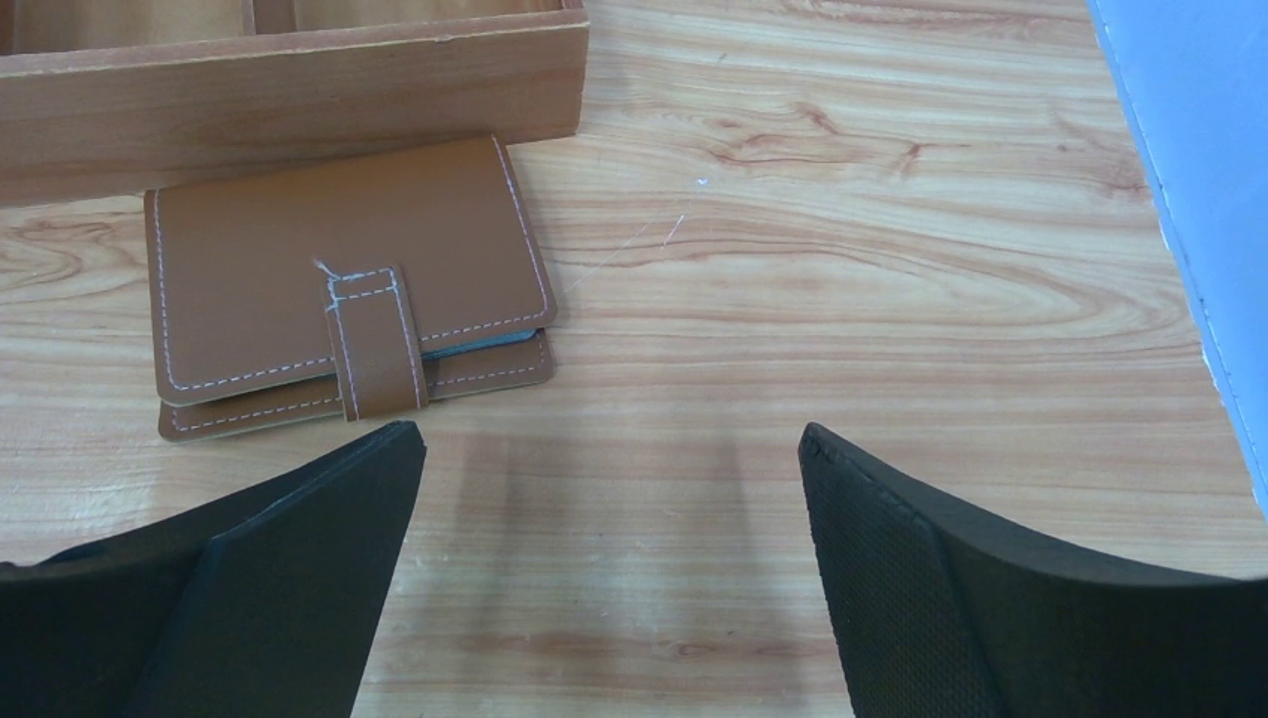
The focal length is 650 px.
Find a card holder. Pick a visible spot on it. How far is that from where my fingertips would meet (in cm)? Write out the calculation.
Where the fingertips would meet: at (602, 440), depth ≈ 14.9 cm
Card holder: at (355, 298), depth ≈ 17.4 cm
Ahead = object depth − fingertip depth = 17.4 − 14.9 = 2.5 cm
Right of the fingertips ≈ -6.8 cm
Down from the fingertips ≈ -3.5 cm
Straight-line distance = √(ahead² + right² + down²) = √(2.5² + (-6.8)² + (-3.5)²) = 8.0 cm
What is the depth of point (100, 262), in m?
0.187
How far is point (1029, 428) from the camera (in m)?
0.212
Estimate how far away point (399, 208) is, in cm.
18.9
